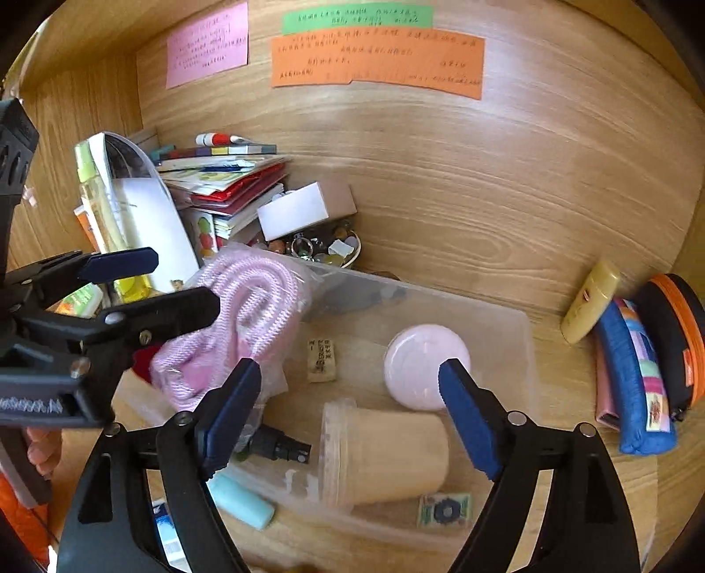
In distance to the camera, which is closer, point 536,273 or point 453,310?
point 453,310

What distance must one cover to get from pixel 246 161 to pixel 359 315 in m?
0.169

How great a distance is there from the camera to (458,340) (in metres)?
0.173

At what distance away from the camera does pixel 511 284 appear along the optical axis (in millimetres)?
275

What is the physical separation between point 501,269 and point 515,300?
0.048 m

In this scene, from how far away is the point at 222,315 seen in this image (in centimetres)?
14.2

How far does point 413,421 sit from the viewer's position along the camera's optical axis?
13.7 cm

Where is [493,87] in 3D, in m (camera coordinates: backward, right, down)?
(-0.162, 0.127, -0.180)

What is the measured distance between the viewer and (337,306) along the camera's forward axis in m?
0.235

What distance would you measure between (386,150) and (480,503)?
0.311 m

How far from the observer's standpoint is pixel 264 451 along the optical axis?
0.141m

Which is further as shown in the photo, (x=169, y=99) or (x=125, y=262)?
(x=169, y=99)

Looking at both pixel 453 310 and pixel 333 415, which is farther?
pixel 453 310

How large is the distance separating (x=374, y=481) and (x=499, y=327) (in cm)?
14.2

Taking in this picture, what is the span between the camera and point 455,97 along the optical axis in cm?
18.2

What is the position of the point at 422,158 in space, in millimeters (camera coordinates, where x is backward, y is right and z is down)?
(-231, 70, -129)

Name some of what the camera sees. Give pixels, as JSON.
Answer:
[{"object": "yellow tube", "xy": [591, 300]}]

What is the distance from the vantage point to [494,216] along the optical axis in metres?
0.239
